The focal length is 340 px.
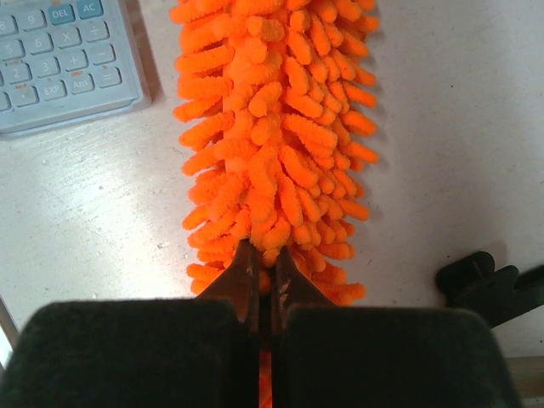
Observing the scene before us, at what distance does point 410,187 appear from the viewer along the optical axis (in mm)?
188

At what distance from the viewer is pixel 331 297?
0.470ft

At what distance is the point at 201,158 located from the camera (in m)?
0.133

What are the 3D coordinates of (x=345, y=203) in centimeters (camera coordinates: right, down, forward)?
(3.4, -0.2, 15.4)

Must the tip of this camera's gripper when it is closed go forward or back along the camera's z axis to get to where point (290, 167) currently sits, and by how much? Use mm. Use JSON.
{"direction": "back", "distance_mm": 21}

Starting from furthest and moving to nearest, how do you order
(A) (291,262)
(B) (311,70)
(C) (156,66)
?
1. (C) (156,66)
2. (B) (311,70)
3. (A) (291,262)

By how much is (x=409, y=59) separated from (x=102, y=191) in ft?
0.588

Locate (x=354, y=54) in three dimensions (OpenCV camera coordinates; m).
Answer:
(0.040, -0.074, 0.163)

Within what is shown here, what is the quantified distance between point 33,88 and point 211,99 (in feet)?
0.292

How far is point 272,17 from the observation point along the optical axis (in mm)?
128

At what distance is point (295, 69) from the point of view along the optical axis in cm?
13.1

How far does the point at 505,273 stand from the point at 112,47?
0.226 metres

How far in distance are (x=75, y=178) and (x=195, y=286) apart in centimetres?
9.0

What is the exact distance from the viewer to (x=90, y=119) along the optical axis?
0.547 ft

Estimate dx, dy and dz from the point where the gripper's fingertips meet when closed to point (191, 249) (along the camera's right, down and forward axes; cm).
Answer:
(-4.1, 0.5, 3.1)

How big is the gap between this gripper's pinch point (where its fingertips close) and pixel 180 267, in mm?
58

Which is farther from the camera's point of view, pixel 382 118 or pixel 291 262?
pixel 382 118

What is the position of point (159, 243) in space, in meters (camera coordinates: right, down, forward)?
(-0.060, 0.019, 0.179)

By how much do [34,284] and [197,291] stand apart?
0.099 m

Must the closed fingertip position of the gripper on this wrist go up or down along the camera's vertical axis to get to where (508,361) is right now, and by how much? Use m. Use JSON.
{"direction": "down", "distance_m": 0.075}

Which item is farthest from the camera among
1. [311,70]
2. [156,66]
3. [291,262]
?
[156,66]

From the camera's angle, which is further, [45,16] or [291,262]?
[45,16]

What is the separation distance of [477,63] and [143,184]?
19.5 centimetres

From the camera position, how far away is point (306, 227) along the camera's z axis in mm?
130

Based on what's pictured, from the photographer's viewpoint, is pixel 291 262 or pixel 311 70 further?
pixel 311 70

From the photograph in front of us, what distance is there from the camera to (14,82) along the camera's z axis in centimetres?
15.3

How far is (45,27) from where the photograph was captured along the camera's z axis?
153 millimetres
